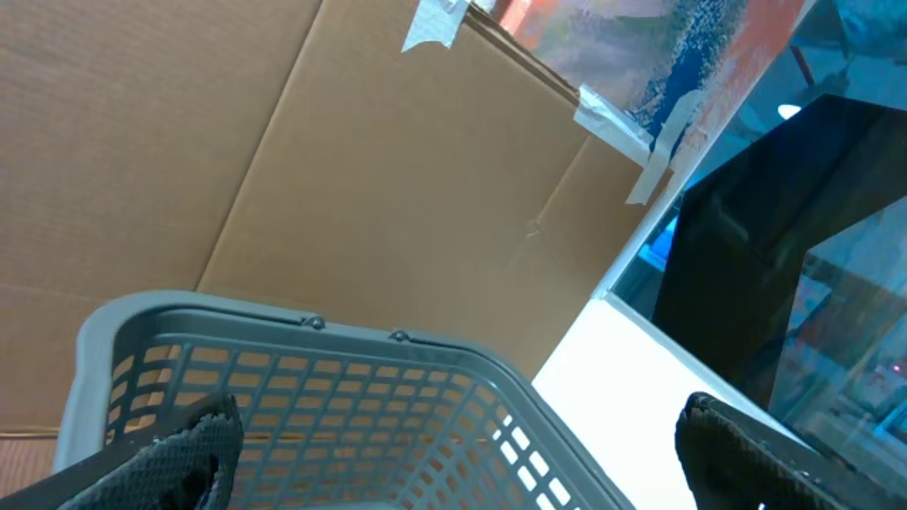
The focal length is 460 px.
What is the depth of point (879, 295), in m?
0.57
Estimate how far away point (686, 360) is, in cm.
70.0
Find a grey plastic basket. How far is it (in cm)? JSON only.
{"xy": [394, 422], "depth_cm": 53.9}
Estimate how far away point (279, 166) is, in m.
0.44
